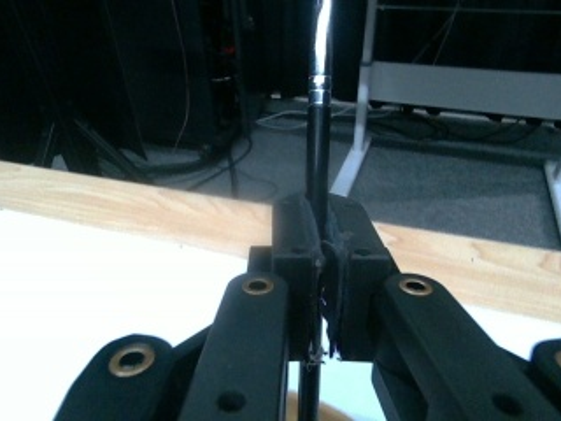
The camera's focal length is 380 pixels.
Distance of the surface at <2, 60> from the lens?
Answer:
Looking through the camera, the surface at <2, 60> is about 1.150 meters away.
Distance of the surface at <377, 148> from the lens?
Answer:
Looking through the camera, the surface at <377, 148> is about 1.729 meters away.
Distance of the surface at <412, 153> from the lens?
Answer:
Looking through the camera, the surface at <412, 153> is about 1.683 meters away.
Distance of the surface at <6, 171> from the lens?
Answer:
Looking through the camera, the surface at <6, 171> is about 0.461 meters away.
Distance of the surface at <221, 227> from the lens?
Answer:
Looking through the camera, the surface at <221, 227> is about 0.366 meters away.
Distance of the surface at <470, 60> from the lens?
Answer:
Looking through the camera, the surface at <470, 60> is about 1.475 meters away.
